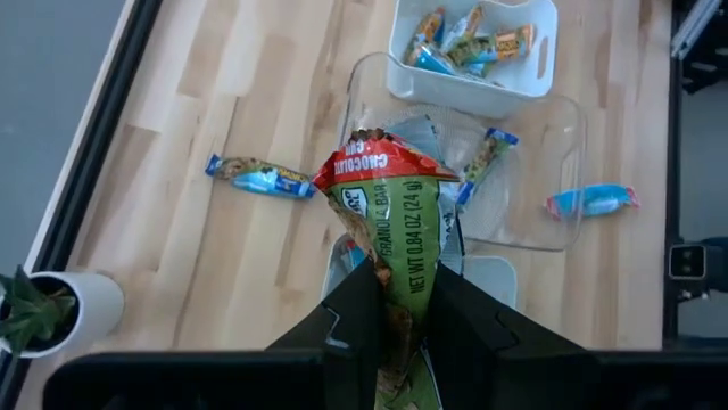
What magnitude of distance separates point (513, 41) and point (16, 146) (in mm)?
1536

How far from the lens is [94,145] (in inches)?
16.63

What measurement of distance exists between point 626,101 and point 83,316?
0.710 metres

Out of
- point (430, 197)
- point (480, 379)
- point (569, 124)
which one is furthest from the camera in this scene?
point (569, 124)

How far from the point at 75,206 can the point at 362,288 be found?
46.1 centimetres

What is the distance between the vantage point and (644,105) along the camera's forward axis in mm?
528

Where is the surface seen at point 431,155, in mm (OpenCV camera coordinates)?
(16, -13, 93)

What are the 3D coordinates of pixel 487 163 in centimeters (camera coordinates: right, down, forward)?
(14.5, -5.4, 44.3)

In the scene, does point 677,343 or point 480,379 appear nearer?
point 480,379

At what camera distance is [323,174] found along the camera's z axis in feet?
0.298

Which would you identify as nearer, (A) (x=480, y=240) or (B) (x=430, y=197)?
(B) (x=430, y=197)

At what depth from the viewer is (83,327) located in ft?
1.114

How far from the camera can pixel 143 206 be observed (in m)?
0.427

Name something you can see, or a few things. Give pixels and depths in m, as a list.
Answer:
- green granola bar (391, 222): 0.083 m

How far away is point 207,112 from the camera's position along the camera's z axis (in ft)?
1.497

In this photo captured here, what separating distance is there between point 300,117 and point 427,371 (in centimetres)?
41.8

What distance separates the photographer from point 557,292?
1.517ft

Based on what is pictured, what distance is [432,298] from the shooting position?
8.7cm
